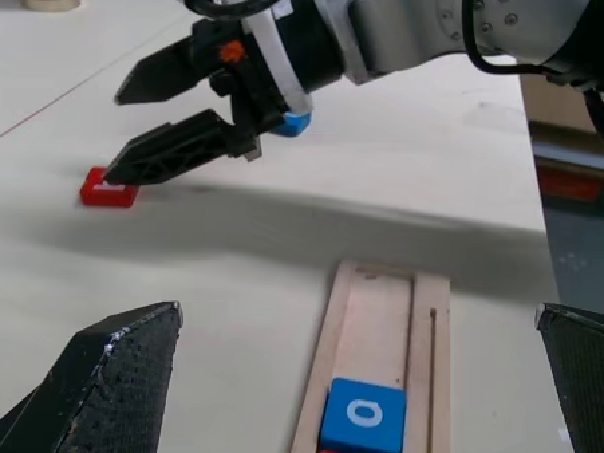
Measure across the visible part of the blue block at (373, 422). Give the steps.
Real span ≈ 3.1 cm
Endpoints: (326, 411), (403, 429)
Apparent span = √((403 - 326)² + (429 - 411)²) = 79 px
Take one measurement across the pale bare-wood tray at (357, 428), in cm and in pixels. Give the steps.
Real span ≈ 6.1 cm
Endpoints: (299, 418), (449, 446)
Apparent span = √((449 - 299)² + (446 - 418)²) = 153 px
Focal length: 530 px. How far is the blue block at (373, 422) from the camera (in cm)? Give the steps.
Depth = focal length · real span / apparent span = 530 · 3.1 / 79 = 20.8 cm
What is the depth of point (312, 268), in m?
0.292
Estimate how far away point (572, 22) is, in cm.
23.1
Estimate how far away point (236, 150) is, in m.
0.297
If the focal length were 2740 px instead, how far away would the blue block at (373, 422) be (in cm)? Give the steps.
Depth = focal length · real span / apparent span = 2740 · 3.1 / 79 = 107.5 cm
